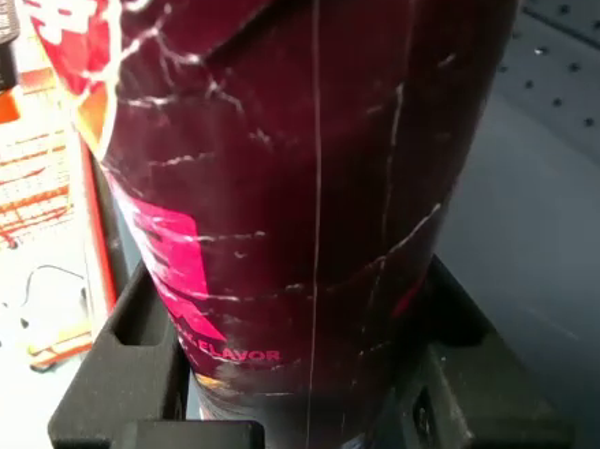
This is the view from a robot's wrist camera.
the spot at pixel (108, 111) z distance from camera ... 4.8 centimetres
the spot at pixel (518, 268) distance from viewpoint ... 25.7 centimetres
the spot at pixel (360, 292) depth (from camera) ... 6.8 centimetres
the spot at pixel (515, 172) depth value ... 31.0 centimetres
